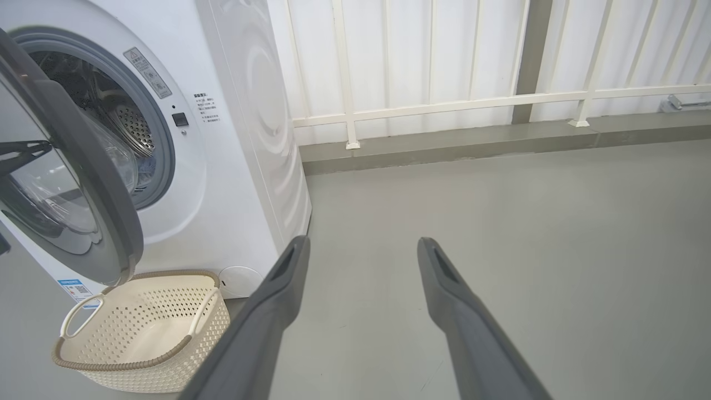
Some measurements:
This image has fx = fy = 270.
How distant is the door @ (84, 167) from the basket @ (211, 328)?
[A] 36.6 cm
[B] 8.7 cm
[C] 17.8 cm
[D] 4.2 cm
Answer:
A
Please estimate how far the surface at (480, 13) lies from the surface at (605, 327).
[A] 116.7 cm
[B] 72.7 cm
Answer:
A
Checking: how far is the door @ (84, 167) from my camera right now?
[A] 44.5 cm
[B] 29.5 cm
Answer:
B
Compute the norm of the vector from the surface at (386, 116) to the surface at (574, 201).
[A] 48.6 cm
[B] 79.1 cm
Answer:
B
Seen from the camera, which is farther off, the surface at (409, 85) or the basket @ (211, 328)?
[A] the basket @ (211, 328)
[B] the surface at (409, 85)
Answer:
B
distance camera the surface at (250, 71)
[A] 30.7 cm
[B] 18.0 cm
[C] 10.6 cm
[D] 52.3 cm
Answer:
D
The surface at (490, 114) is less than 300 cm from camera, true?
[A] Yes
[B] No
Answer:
A
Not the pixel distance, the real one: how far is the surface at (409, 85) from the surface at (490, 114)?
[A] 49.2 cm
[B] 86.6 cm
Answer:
A
